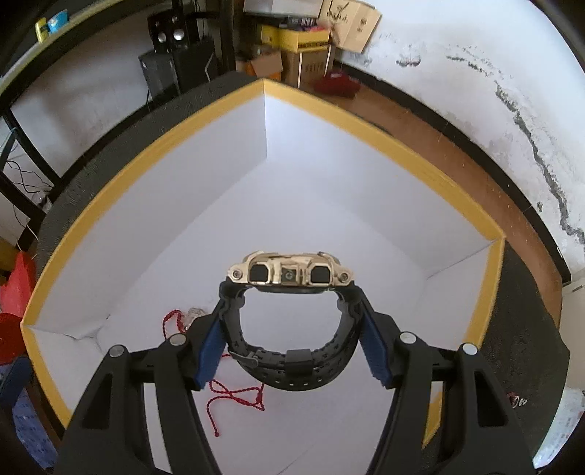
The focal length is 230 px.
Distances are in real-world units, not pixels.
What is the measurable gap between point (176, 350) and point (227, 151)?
0.577 ft

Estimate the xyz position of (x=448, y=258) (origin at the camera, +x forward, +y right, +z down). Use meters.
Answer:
(0.172, 0.143, 0.018)

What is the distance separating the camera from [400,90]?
1.05 meters

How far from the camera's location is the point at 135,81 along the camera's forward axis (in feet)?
2.27

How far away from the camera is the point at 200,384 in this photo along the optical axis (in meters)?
0.06

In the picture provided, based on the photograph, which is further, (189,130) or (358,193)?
(358,193)

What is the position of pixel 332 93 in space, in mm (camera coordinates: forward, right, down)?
(1068, 217, -829)

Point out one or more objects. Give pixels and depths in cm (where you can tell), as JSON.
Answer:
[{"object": "gold-cased watch", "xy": [291, 274], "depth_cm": 9.4}, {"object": "cord", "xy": [238, 395]}, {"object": "white-lined box", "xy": [91, 219]}]

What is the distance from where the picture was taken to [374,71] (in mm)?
1059

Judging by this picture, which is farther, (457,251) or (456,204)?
(457,251)

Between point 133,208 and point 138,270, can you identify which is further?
point 138,270

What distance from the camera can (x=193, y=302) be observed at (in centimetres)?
18.6

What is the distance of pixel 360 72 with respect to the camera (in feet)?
3.67

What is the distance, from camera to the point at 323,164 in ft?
0.67

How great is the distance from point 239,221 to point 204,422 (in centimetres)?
20.2

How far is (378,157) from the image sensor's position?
0.15 meters

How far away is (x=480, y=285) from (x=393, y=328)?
9.7 centimetres

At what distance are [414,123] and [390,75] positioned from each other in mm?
350
